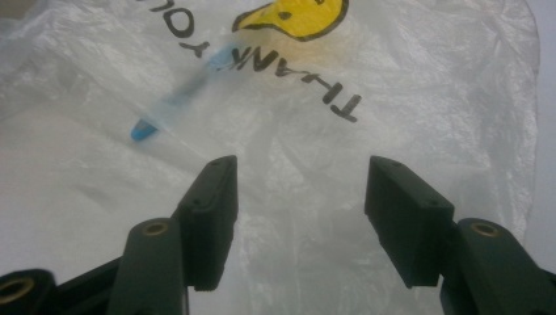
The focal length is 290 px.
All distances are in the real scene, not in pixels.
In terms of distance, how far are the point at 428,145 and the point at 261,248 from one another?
0.131 meters

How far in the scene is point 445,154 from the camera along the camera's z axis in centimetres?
18.9

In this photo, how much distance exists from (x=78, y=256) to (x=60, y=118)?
0.409 feet

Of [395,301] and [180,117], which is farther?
[180,117]

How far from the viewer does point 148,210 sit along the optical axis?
0.177m

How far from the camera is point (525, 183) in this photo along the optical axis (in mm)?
176

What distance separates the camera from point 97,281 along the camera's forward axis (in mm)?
61

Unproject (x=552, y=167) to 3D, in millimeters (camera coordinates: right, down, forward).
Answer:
(177, 6, 182)

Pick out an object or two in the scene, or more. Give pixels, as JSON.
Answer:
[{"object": "bag", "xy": [420, 99]}]

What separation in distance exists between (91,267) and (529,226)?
0.249 metres

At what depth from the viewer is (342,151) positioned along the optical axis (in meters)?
0.193

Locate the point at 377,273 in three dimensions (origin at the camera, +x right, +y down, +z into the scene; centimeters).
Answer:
(5.3, 6.1, 15.0)

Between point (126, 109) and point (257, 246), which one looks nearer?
point (257, 246)

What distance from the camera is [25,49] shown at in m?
0.288

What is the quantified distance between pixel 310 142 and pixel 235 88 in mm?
76

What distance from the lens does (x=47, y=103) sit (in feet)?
0.789

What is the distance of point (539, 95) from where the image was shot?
218 mm

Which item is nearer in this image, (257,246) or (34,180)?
(257,246)
